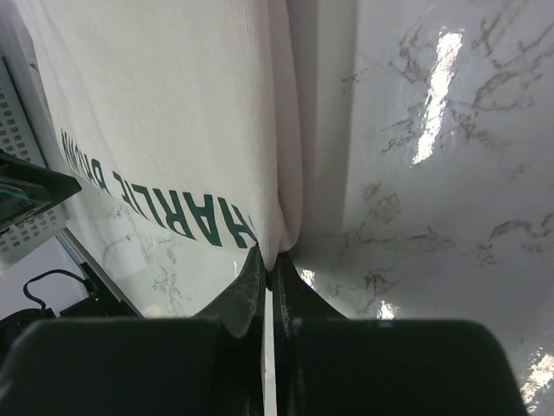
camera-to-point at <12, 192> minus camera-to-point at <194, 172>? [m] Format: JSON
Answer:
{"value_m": 0.095}
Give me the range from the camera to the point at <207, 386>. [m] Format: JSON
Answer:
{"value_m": 0.032}
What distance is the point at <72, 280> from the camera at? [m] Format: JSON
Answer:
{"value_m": 0.617}
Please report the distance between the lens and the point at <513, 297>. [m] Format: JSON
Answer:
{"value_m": 0.087}
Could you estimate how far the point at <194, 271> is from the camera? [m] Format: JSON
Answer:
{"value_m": 0.238}
